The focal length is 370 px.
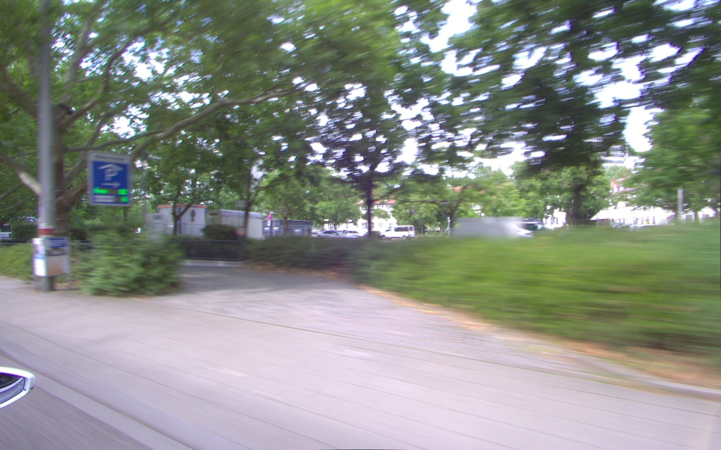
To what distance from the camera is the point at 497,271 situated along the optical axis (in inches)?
238

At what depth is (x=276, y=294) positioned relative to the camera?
8626 mm

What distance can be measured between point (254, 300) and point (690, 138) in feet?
70.1

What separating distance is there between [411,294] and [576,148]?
26.7 ft

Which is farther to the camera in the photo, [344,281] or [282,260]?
[282,260]

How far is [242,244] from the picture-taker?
62.3 feet

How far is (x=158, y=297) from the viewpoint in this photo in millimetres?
8208

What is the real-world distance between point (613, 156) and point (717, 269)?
44.9 feet

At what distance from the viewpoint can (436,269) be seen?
6942 millimetres

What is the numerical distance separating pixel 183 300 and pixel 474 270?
585 centimetres

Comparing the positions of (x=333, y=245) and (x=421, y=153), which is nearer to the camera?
(x=333, y=245)

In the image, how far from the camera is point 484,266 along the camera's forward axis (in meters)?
6.31

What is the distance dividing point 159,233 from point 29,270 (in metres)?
5.01

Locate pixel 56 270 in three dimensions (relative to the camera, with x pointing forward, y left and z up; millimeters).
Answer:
(8930, 7388, -895)

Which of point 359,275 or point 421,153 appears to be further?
point 421,153

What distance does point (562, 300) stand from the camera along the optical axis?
4.49 m

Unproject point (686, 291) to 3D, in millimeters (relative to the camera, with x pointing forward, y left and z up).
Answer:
(3907, -3449, -612)

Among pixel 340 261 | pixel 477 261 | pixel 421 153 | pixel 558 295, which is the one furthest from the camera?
pixel 421 153

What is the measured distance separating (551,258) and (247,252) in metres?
15.8

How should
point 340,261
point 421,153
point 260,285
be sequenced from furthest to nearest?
point 421,153
point 340,261
point 260,285

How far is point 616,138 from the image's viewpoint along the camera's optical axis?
50.9 ft

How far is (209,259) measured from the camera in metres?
18.4

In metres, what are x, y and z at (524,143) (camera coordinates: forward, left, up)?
(10.96, -4.86, 2.53)
